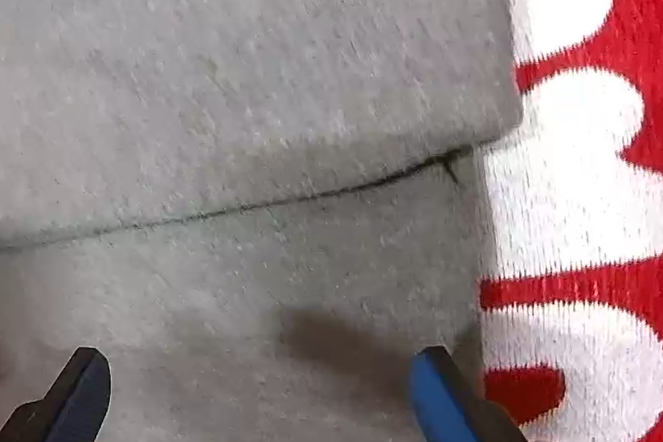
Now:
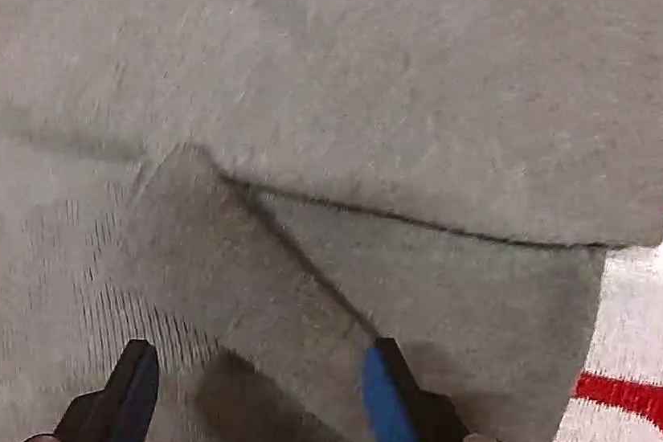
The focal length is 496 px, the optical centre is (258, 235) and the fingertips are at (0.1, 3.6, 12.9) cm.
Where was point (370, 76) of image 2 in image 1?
[189, 95]
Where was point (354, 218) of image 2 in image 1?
[225, 220]
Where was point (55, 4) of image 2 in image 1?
out of view
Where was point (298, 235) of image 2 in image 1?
[191, 250]
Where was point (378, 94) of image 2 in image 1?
[201, 107]
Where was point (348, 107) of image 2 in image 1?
[182, 130]
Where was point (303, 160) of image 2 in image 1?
[161, 191]
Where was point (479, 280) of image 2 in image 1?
[347, 232]
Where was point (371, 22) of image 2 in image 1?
[181, 45]
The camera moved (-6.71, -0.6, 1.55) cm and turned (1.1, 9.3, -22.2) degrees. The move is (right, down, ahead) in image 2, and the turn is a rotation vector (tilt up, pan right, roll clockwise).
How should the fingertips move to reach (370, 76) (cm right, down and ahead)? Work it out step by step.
In image 1: (189, 95)
Lens distortion: small
Corrected for the turn = (189, 95) rotated by (-1.1, -9.3, 22.2) degrees = (166, 70)
Parallax in x = 166 - 370 = -204 px
Pixels from centre = 166 - 258 = -92 px
Depth = (focal length * move right - pixels from centre * move ahead) / parallax = (496 * (-6.71) - (-92) * 1.55) / (-204) = (-3328.16 - (-142.6)) / (-204) = -3185.56 / (-204) = 15.6 cm
Right of the camera ~ 3.7 cm
Down from the camera ~ -5.3 cm
From the fingertips = (right, down, depth) - fingertips = (3.7, -5.3, 15.6) - (0.1, 3.6, 12.9) = (3.6, -8.9, 2.7) cm
Between the fingers? no
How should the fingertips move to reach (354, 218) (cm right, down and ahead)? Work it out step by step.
In image 1: (225, 220)
Lens distortion: small
Corrected for the turn = (225, 220) rotated by (-1.1, -9.3, 22.2) degrees = (151, 202)
Parallax in x = 151 - 354 = -203 px
Pixels from centre = 151 - 258 = -107 px
Depth = (focal length * move right - pixels from centre * move ahead) / parallax = (496 * (-6.71) - (-107) * 1.55) / (-203) = (-3328.16 - (-165.85)) / (-203) = -3162.31 / (-203) = 15.6 cm
Right of the camera = (x - centre x) * depth / focal length = (354 - 258) * 15.6 / 496 = 3.0 cm
Down from the camera = (y - centre y) * depth / focal length = (218 - 235) * 15.6 / 496 = -0.5 cm
From the fingertips = (right, down, depth) - fingertips = (3.0, -0.5, 15.6) - (0.1, 3.6, 12.9) = (2.9, -4.1, 2.7) cm
Between the fingers? no
